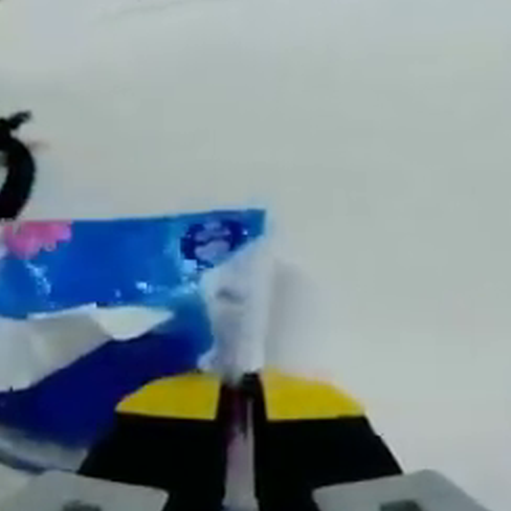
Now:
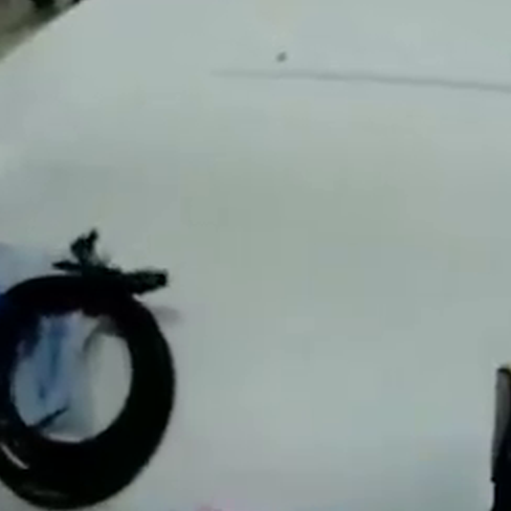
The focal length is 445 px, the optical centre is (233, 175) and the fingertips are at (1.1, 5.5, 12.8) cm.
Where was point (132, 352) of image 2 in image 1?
[10, 163]
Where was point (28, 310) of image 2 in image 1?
out of view
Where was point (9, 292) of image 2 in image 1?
out of view
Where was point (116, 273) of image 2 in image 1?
[3, 122]
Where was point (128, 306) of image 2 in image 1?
[9, 142]
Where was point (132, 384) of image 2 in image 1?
[7, 180]
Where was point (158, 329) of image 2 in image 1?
[27, 151]
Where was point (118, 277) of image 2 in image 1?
[3, 123]
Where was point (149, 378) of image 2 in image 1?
[18, 174]
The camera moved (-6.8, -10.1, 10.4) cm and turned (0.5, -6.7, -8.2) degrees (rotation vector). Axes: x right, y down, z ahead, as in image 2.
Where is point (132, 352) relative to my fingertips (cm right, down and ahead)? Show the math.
Match in image 1: (10, 163)
Lens distortion: too large to triangulate
Depth by eye: about 18.0 cm
Right of the camera: about -4.4 cm
Down from the camera: about 7.7 cm
Offset = (right, down, depth) - fingertips = (-4.4, 7.7, 18.0) - (1.1, 5.5, 12.8) = (-5.5, 2.2, 5.2) cm
Between the fingers? no
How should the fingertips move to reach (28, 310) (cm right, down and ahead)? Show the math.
Match in image 1: out of view, so can't triangulate
Depth by eye: about 19.5 cm
Right of the camera: about -10.1 cm
Down from the camera: about 6.7 cm
Offset = (right, down, depth) - fingertips = (-10.1, 6.7, 19.5) - (1.1, 5.5, 12.8) = (-11.2, 1.2, 6.7) cm
Between the fingers? no
